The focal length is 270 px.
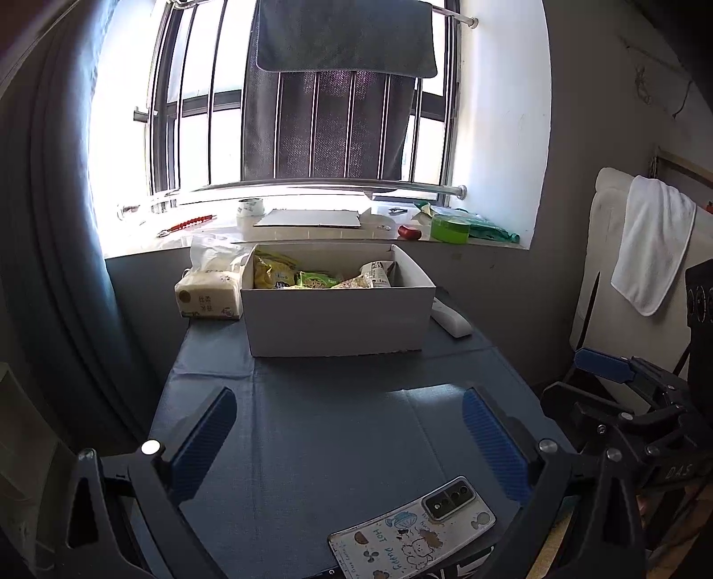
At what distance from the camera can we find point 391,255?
0.56 metres

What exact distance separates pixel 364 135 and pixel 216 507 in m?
1.05

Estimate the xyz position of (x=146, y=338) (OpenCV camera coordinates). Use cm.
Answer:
(-54.3, 7.8, 57.8)

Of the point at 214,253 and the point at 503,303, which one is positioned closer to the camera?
the point at 214,253

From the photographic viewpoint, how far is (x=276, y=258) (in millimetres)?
510

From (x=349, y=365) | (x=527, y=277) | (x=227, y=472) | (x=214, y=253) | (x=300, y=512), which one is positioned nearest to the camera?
(x=300, y=512)

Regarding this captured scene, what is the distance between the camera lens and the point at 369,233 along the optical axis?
2.048 feet

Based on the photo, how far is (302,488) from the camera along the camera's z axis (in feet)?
0.77

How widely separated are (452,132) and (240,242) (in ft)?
3.17

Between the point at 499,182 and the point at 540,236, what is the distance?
9.74 inches

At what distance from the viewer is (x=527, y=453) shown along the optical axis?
0.06 metres

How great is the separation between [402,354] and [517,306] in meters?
0.56

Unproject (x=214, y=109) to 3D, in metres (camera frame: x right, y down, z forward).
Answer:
(-0.496, -0.719, 0.702)

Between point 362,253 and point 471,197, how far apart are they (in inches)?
26.39

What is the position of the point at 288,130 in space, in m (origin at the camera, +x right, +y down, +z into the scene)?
(-0.215, -0.612, 0.779)

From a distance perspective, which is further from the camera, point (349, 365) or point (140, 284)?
point (140, 284)

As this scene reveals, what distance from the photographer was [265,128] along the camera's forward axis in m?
0.76

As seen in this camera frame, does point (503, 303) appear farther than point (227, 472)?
Yes

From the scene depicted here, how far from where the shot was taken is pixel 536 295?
2.474 feet

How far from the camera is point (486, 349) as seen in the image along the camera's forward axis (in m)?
0.46

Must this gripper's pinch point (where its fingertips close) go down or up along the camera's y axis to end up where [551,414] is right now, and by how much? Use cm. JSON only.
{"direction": "down", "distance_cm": 1.8}

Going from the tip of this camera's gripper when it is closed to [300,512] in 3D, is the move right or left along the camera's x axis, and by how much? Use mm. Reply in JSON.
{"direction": "left", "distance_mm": 50}

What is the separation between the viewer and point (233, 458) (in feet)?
0.83

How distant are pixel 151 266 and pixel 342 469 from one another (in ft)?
1.88

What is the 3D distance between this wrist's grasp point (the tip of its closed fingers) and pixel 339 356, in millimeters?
296

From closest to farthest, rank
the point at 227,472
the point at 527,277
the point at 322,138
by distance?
the point at 227,472 → the point at 527,277 → the point at 322,138

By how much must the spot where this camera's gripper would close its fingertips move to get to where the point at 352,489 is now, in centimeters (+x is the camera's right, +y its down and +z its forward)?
(0.1, 15.1, 10.8)
